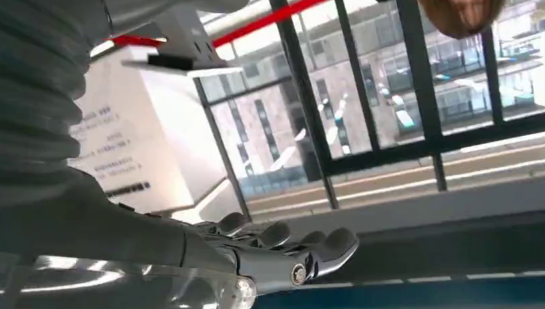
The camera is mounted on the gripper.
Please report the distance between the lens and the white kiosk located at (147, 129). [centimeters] I'd say 291.2 centimeters.
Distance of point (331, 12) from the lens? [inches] 112.4 inches from the camera.
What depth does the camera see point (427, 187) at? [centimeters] Looks like 301.9 centimeters.
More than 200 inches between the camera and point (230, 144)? No
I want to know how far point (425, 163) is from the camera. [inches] Roughly 116.5 inches from the viewpoint.
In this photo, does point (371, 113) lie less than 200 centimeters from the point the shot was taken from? No
